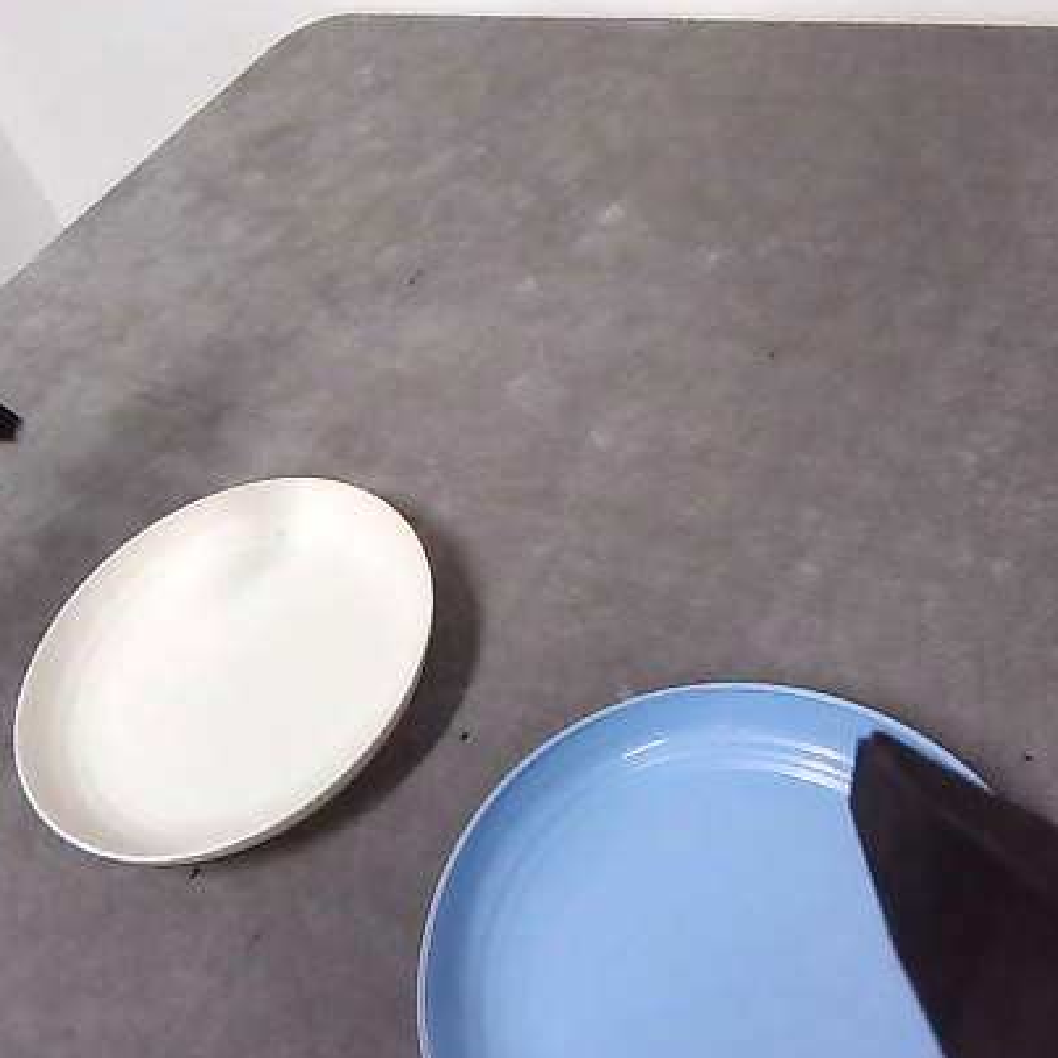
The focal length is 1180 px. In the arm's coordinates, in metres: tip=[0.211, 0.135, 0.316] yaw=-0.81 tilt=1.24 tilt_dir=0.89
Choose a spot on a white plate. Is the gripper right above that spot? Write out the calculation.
White plate: pixel (229, 665)
Going straight down, the gripper lands: below the picture
Gap right in the picture ≈ -0.193 m
Gap up in the picture ≈ 0.282 m
Picture right, in the arm's axes = (cos(yaw), sin(yaw)) = (cos(-0.81), sin(-0.81)) = (0.689, -0.724)
Picture up, in the arm's axes = (-sin(yaw), cos(yaw)) = (0.724, 0.689)
Move = gap right * picture right + gap up * picture up = -0.193 * (0.689, -0.724) + 0.282 * (0.724, 0.689) = (0.071, 0.334) m
Goal = tip + move = (0.211, 0.135) + (0.071, 0.334) = (0.282, 0.469) m
Length of the move = sqrt(0.071^2 + 0.334^2) = 0.341 m
Lined up (within 0.02 m)? 0.341 >= 0.02, so no
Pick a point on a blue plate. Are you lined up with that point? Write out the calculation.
Blue plate: pixel (655, 946)
Going straight down, the gripper lands: below the picture
Gap right in the picture ≈ -0.021 m
Gap up in the picture ≈ 0.123 m
Picture right, in the arm's axes = (cos(yaw), sin(yaw)) = (cos(-0.81), sin(-0.81)) = (0.689, -0.724)
Picture up, in the arm's axes = (-sin(yaw), cos(yaw)) = (0.724, 0.689)
Move = gap right * picture right + gap up * picture up = -0.021 * (0.689, -0.724) + 0.123 * (0.724, 0.689) = (0.075, 0.100) m
Goal = tip + move = (0.211, 0.135) + (0.075, 0.100) = (0.286, 0.235) m
Length of the move = sqrt(0.075^2 + 0.100^2) = 0.125 m
Lined up (within 0.02 m)? 0.125 >= 0.02, so no
